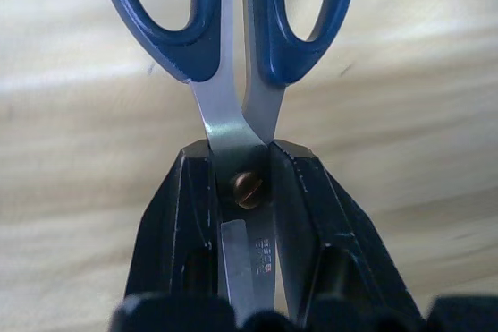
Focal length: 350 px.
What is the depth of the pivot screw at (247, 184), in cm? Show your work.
Physical span ≈ 1.0 cm
Endpoints: (245, 171), (251, 208)
Span in pixels = √((251 - 245)² + (208 - 171)²) = 37 px
Depth = focal length × physical span / span in pixels = 350 × 1.0 / 37 = 9.5 cm
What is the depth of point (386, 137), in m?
0.152
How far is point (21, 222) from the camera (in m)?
0.132
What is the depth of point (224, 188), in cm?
9.3
